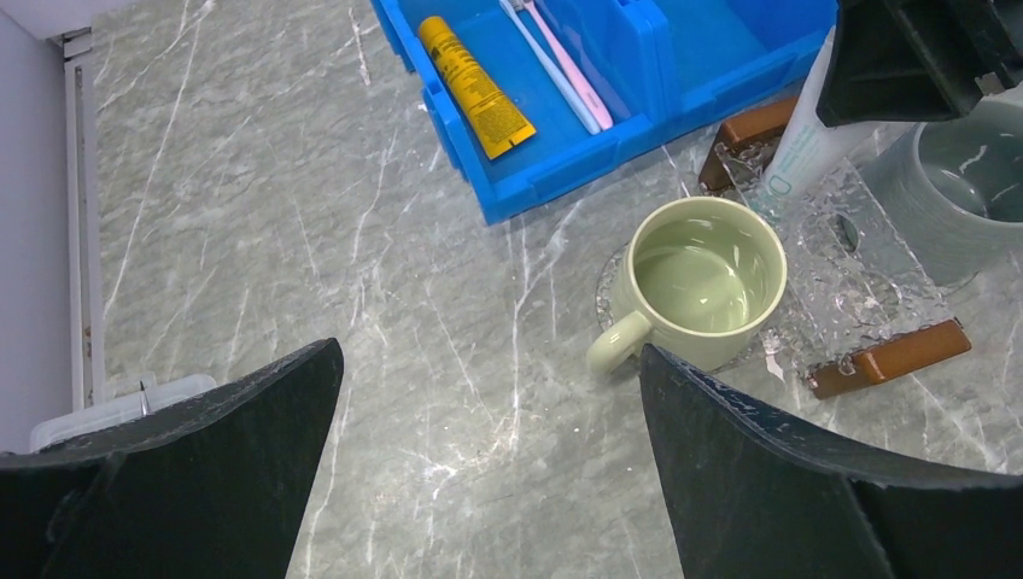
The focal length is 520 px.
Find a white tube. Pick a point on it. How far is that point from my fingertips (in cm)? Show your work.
Where the fingertips would meet: pixel (488, 354), depth ≈ 14.9 cm
White tube: pixel (814, 145), depth ≈ 29.8 cm
Forward = object depth - fingertip depth = 29.8 - 14.9 = 14.9 cm
Right of the fingertips ≈ 18.2 cm
Down from the fingertips ≈ -10.3 cm
Distance = sqrt(forward^2 + right^2 + down^2) = sqrt(14.9^2 + 18.2^2 + (-10.3)^2) = 25.7 cm
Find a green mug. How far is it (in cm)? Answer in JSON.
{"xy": [697, 288], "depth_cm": 39.0}
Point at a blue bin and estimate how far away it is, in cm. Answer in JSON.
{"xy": [712, 39], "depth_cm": 46.5}
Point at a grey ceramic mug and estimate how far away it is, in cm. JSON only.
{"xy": [975, 181], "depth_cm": 37.8}
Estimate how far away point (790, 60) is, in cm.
39.1
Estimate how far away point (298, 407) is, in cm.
12.0
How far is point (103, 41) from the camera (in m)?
0.56
